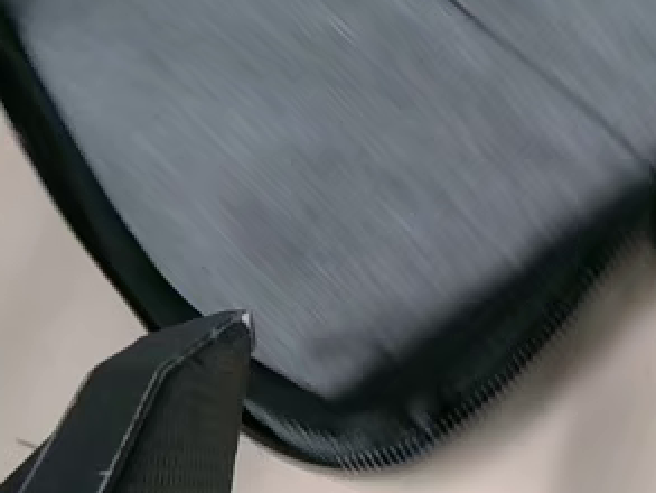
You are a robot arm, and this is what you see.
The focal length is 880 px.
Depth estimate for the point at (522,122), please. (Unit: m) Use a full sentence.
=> The point at (522,122) lies at roughly 0.142 metres from the camera.
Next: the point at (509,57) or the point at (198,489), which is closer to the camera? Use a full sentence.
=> Between the point at (198,489) and the point at (509,57), the nearer to the camera turns out to be the point at (198,489).
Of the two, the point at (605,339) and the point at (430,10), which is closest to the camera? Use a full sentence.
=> Between the point at (430,10) and the point at (605,339), the nearer to the camera turns out to be the point at (605,339).
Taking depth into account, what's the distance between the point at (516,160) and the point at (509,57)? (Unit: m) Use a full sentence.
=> Going straight from the point at (516,160) to the point at (509,57) covers 0.018 metres.
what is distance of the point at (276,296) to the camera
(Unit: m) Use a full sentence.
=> The point at (276,296) sits 0.164 metres from the camera.
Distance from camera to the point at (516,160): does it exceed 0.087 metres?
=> Yes
